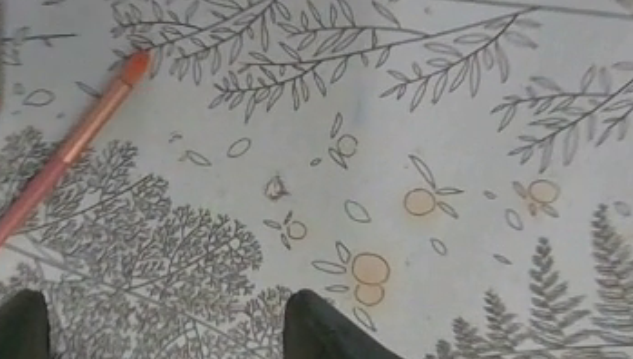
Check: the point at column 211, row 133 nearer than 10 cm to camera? Nope.
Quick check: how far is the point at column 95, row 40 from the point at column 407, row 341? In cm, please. About 12.8 cm apart.
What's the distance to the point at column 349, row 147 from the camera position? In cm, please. I'd estimate 22.8 cm.
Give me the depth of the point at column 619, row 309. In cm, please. I'd say 24.4 cm.
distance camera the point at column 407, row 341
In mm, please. It's about 243 mm away.
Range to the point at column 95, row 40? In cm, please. Roughly 21.6 cm from the viewpoint.
